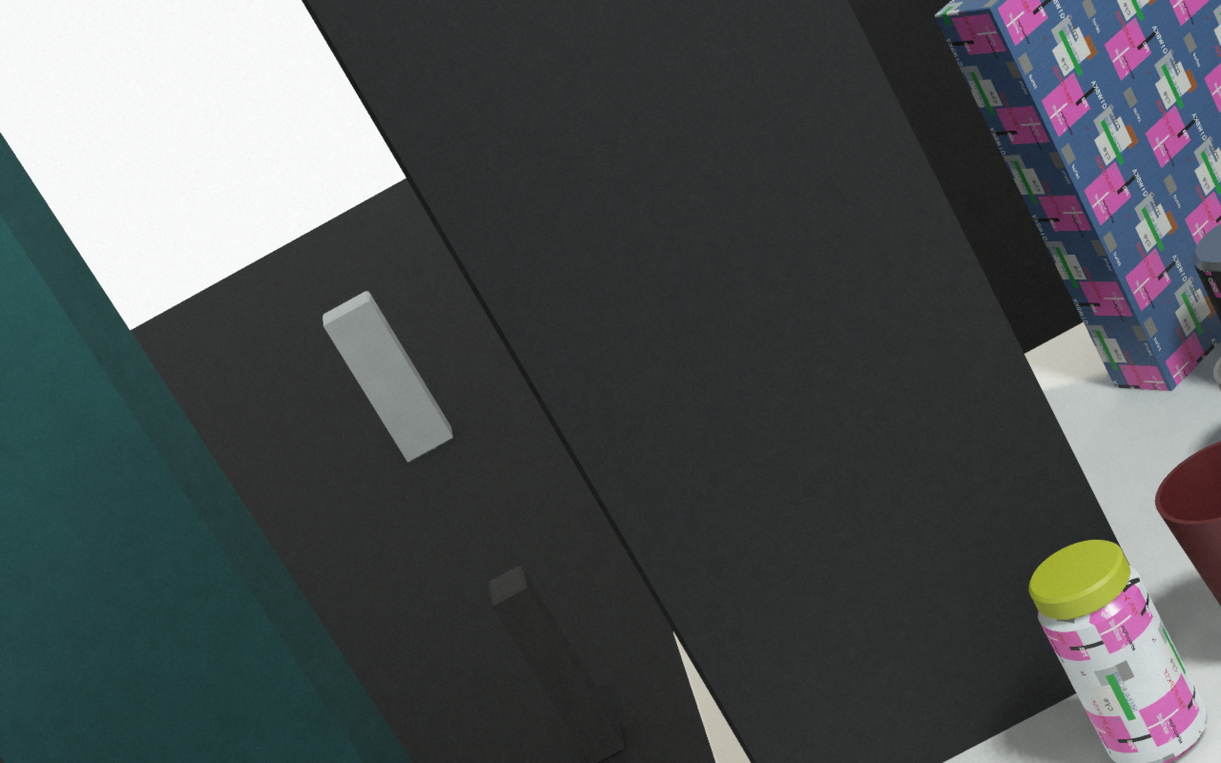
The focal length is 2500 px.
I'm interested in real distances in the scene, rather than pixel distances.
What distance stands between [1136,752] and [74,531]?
1.75 metres

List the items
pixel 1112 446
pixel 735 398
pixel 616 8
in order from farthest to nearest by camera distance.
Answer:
pixel 1112 446 > pixel 735 398 > pixel 616 8

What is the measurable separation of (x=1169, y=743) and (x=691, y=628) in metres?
0.28

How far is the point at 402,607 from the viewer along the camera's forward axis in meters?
3.95

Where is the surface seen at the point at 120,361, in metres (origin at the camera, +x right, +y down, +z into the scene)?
(-0.573, -0.023, 2.928)

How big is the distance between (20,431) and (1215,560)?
1.76 metres

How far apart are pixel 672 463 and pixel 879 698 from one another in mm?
203

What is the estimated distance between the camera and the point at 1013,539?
4.842ft

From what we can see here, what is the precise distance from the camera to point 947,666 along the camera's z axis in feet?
4.92

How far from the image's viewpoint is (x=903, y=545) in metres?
1.47

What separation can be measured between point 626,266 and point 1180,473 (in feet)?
1.15

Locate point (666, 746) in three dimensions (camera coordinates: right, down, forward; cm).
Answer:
(7.1, 46.5, 318.9)

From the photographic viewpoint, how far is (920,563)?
1474 millimetres

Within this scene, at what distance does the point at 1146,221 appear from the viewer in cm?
175.5

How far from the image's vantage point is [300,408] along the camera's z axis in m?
5.02

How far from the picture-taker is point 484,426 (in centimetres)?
444.2

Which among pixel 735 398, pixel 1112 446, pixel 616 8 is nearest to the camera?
pixel 616 8

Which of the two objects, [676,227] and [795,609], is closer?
[676,227]

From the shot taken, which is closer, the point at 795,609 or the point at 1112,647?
the point at 1112,647

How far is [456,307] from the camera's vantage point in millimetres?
5077

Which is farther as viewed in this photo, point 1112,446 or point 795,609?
point 1112,446

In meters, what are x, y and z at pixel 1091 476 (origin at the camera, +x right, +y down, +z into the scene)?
(0.333, 0.066, 1.730)

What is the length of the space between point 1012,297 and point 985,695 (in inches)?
69.42
